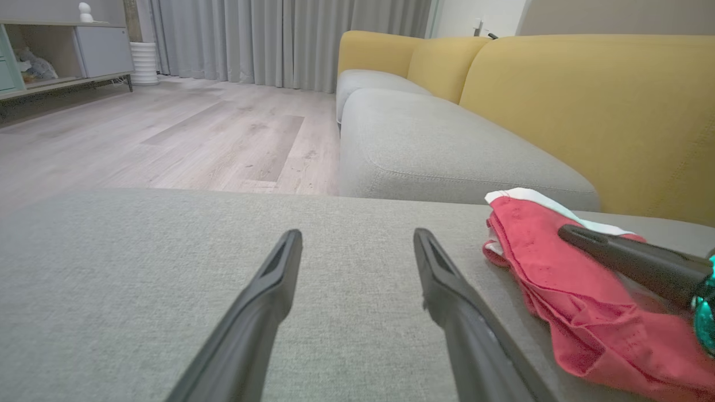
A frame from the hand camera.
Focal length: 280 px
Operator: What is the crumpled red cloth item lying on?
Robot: It is lying on the grey seat of the sofa.
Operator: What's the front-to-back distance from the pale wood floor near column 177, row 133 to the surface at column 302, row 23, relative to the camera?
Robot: 154 centimeters
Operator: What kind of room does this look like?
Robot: A living room
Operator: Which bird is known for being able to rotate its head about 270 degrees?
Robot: The owl can turn its head about 270 degrees.
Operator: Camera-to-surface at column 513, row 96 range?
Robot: 105 centimeters
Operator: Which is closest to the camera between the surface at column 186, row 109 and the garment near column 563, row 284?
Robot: The garment near column 563, row 284
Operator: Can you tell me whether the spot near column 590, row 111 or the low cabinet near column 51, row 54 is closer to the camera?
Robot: The spot near column 590, row 111
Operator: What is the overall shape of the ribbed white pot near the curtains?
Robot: Roughly cylindrical
